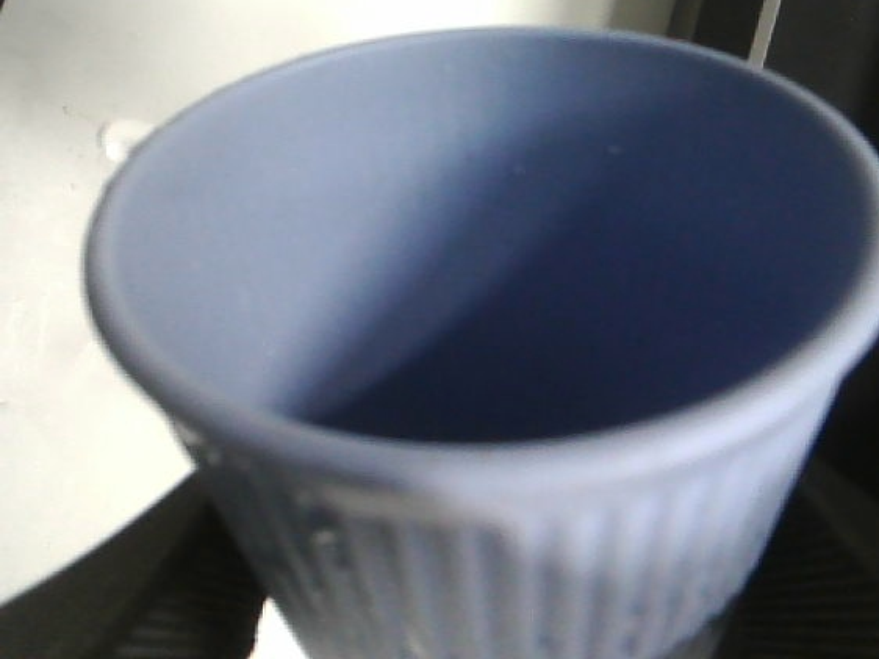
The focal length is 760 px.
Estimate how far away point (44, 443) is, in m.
0.340
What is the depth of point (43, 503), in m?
0.339
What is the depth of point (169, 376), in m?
0.061
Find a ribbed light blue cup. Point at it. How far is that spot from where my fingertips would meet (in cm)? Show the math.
Where the fingertips would meet: at (510, 475), depth ≈ 11.7 cm
Ribbed light blue cup: at (495, 315), depth ≈ 13.1 cm
Ahead = object depth - fingertip depth = 13.1 - 11.7 = 1.4 cm
Right of the fingertips ≈ -0.3 cm
Down from the fingertips ≈ -2.3 cm
Total distance = sqrt(ahead^2 + right^2 + down^2) = sqrt(1.4^2 + (-0.3)^2 + (-2.3)^2) = 2.7 cm
